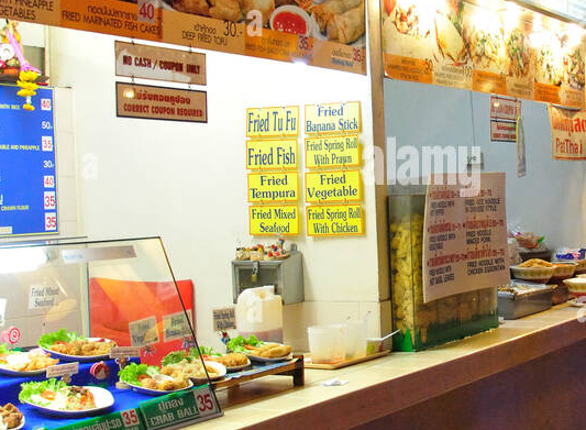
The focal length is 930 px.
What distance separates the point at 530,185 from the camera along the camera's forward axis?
810 cm

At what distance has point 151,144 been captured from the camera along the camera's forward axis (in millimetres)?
5428

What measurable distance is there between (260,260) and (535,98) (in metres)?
2.35

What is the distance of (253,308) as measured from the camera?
14.4 feet

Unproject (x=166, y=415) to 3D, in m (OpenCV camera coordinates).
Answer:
(-0.41, 0.67, 3.18)

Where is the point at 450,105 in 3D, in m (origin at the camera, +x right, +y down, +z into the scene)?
(1.31, -0.91, 7.63)

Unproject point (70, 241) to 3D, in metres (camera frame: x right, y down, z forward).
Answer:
(-0.79, 0.10, 3.52)

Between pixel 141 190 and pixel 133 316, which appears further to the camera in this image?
pixel 141 190

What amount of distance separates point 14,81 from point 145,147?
123 centimetres

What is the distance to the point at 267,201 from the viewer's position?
4876mm

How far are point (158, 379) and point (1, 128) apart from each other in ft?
11.2

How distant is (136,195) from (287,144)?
115cm

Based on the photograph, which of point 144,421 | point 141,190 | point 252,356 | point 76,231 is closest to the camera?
point 144,421

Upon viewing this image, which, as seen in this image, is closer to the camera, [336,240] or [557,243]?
[336,240]

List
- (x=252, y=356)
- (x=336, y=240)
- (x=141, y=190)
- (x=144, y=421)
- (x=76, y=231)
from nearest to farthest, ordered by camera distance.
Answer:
(x=144, y=421) < (x=252, y=356) < (x=336, y=240) < (x=141, y=190) < (x=76, y=231)

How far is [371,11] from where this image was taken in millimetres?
4460

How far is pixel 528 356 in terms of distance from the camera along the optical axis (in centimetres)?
484

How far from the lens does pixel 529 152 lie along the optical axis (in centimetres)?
848

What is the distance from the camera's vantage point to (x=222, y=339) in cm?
419

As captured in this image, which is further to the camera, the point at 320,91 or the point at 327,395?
the point at 320,91

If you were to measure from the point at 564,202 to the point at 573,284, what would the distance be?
4.08 feet

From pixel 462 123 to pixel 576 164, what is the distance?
1320 mm

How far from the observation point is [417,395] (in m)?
3.96
